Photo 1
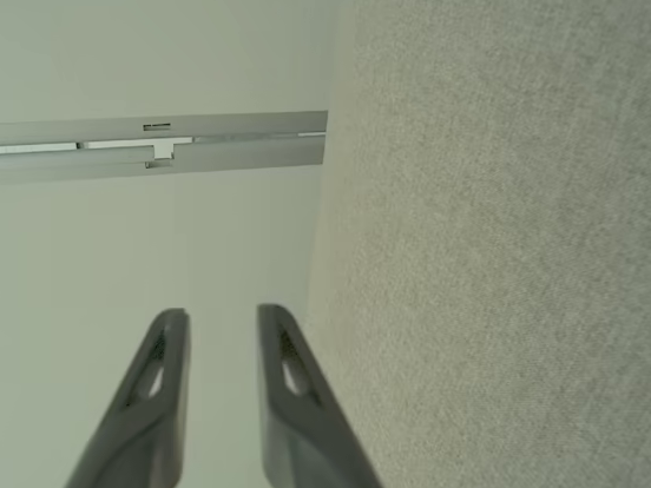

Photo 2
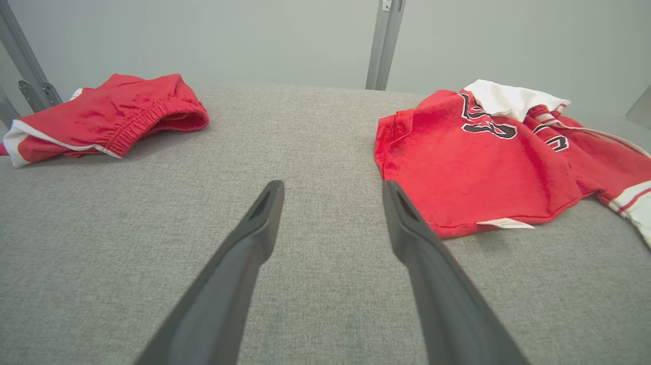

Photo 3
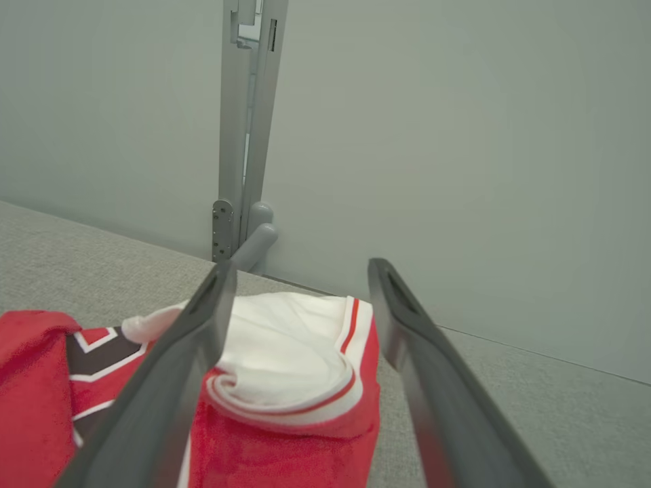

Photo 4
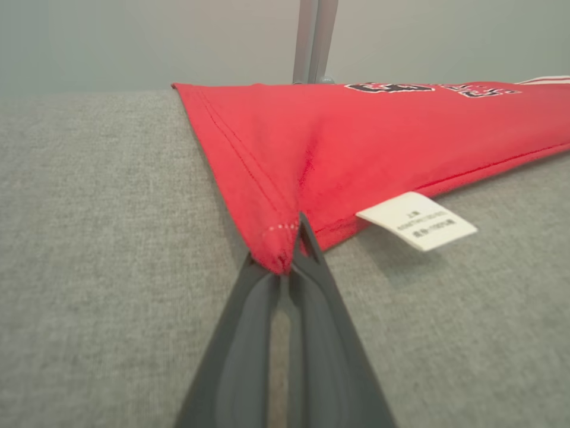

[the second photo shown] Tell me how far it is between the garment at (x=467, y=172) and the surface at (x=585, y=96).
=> Approximately 0.988 m.
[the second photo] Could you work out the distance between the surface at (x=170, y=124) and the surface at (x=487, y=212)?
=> Roughly 0.333 m.
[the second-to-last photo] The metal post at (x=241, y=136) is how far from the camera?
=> Roughly 0.489 m from the viewpoint.
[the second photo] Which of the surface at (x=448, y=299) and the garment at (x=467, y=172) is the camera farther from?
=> The garment at (x=467, y=172) is farther.
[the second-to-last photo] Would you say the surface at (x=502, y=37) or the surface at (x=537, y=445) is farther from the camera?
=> The surface at (x=502, y=37) is further.
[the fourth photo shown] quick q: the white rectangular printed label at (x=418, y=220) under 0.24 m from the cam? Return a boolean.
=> true
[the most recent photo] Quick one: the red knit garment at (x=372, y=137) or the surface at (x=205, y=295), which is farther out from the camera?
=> The red knit garment at (x=372, y=137) is more distant.
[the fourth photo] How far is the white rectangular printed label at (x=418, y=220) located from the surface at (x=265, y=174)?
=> That's roughly 0.060 m.
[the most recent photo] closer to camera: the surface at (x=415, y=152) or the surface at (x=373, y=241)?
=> It looks like the surface at (x=373, y=241) is nearer.
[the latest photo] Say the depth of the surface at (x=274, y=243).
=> That's 0.089 m.
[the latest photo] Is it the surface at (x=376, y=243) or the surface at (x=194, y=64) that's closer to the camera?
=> Closer: the surface at (x=376, y=243)
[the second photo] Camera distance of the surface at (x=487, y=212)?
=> I'd estimate 0.217 m.
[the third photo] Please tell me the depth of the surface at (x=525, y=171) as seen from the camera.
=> It's roughly 0.482 m from the lens.
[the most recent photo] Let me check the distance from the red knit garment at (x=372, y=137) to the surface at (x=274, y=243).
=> Close to 0.099 m.
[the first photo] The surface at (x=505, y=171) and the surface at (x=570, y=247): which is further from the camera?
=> The more distant is the surface at (x=505, y=171).
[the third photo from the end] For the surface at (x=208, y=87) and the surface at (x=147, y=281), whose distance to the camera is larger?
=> The surface at (x=208, y=87) sits farther back.
